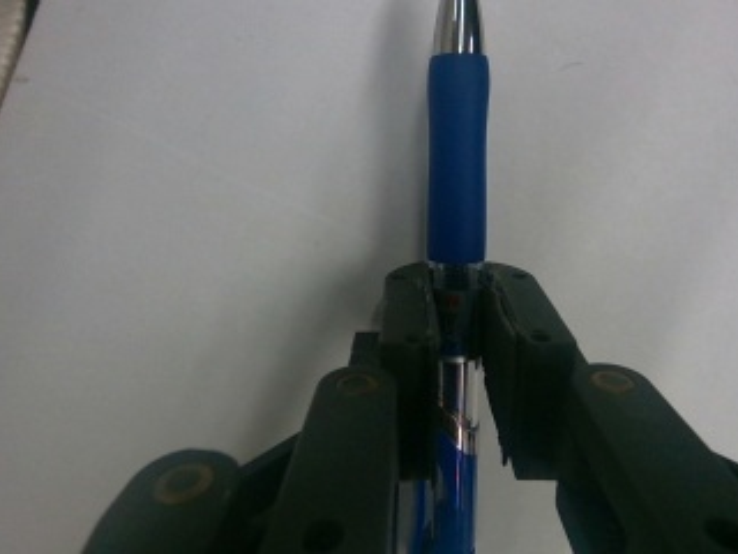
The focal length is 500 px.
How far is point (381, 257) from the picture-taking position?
0.377ft

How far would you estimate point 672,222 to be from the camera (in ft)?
0.414

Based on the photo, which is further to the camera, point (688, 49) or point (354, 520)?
point (688, 49)

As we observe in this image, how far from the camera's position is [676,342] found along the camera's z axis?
13.4 cm

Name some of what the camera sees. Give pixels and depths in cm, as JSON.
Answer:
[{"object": "blue pen", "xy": [457, 162], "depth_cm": 8.7}]

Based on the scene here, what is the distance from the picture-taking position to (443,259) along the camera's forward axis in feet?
0.301

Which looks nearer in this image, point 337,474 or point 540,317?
point 337,474

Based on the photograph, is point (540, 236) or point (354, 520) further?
point (540, 236)

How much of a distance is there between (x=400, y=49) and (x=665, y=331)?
4.03 inches

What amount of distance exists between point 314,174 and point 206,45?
3.2 centimetres

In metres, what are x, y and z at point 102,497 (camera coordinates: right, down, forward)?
(-0.058, 0.049, 0.116)

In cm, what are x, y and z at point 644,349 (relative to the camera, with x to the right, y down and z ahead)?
(7.6, 2.0, 13.3)

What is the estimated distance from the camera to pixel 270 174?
107 mm

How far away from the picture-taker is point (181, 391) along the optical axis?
113 mm

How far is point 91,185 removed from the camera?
10.2 cm

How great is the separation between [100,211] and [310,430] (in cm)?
6.9

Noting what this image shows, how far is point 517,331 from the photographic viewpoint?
7.6cm

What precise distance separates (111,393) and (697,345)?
150mm
